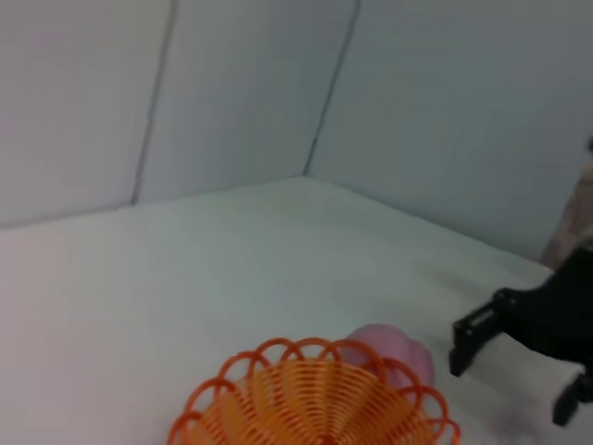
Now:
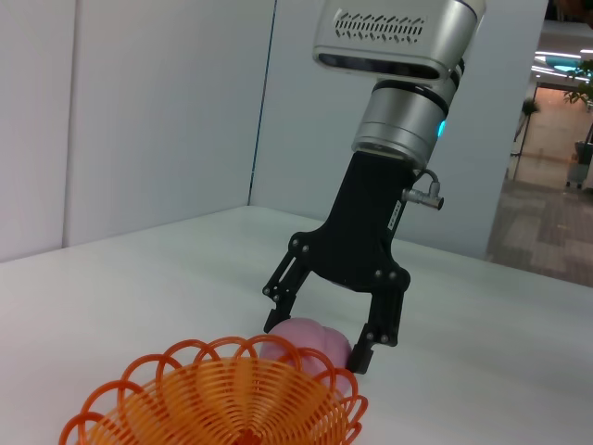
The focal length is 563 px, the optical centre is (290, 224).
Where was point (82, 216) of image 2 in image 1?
[155, 173]
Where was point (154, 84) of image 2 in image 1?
[239, 44]
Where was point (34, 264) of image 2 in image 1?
[108, 219]
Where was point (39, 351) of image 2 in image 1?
[124, 320]
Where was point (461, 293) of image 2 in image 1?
hidden
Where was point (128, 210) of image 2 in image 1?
[196, 171]
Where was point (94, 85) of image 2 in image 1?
[184, 41]
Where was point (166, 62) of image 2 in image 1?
[253, 22]
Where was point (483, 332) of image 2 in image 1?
hidden
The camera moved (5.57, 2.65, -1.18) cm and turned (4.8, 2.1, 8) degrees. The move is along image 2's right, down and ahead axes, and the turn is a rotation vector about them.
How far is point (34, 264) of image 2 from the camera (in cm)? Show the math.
Same point in image 1: (108, 219)
Lens distortion: small
Without the rotation = (108, 219) rotated by (-4.8, -2.1, -8) degrees = (88, 294)
Shift in x = 88 − 34 = 54 px
Pixels from centre = 88 − 290 = -202 px
Depth = (focal length × move right − pixels from centre × move ahead) / shift = (563 × 5.57 − (-202) × (-1.18)) / 54 = (3135.91 − 238.36) / 54 = 2897.55 / 54 = 53.7 cm
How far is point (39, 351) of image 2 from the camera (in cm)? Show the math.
Same point in image 1: (124, 320)
Lens distortion: small
Without the rotation = (124, 320) rotated by (-4.8, -2.1, -8) degrees = (117, 395)
Shift in x = 117 − 39 = 78 px
Pixels from centre = 117 − 290 = -173 px
Depth = (focal length × move right − pixels from centre × move ahead) / shift = (563 × 5.57 − (-173) × (-1.18)) / 78 = (3135.91 − 204.14) / 78 = 2931.77 / 78 = 37.6 cm
